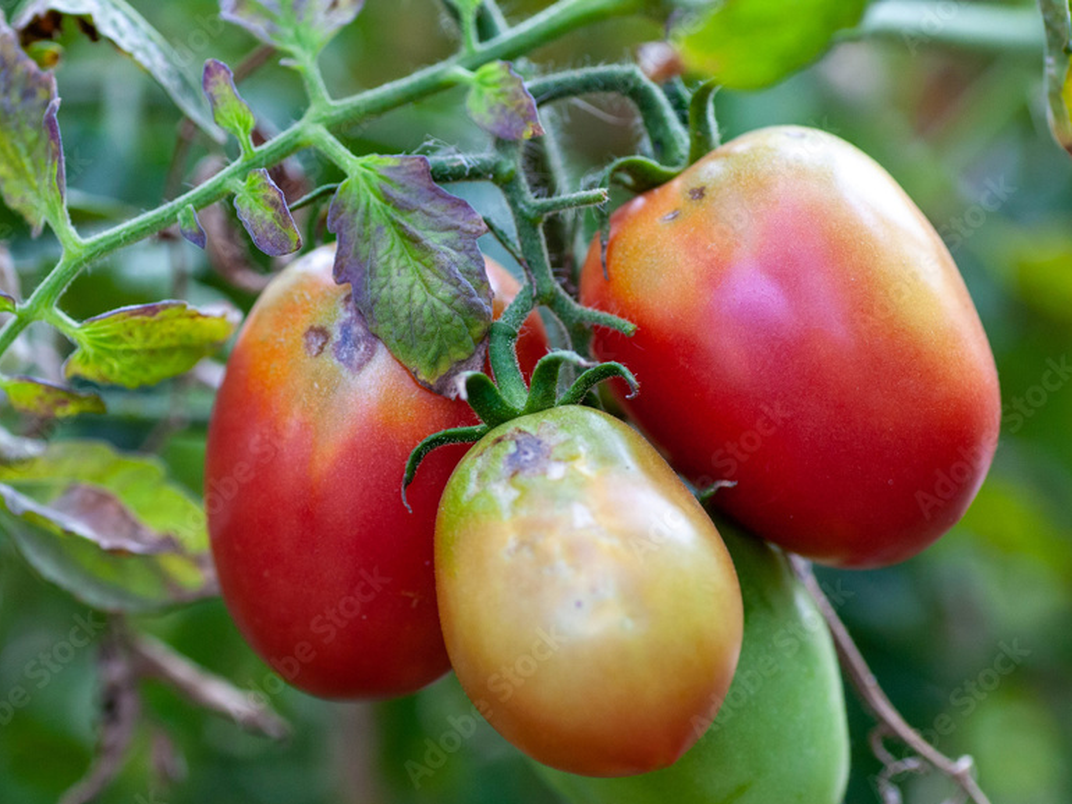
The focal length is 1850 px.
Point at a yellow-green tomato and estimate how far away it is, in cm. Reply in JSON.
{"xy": [585, 594], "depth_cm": 24.5}
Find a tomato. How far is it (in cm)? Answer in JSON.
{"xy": [330, 491], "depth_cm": 28.0}
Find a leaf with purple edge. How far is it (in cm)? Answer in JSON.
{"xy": [414, 266], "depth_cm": 26.9}
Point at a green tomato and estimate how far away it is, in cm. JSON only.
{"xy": [746, 741], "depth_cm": 28.9}
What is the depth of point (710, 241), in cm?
27.7
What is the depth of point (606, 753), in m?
0.249
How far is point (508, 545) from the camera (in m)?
0.251
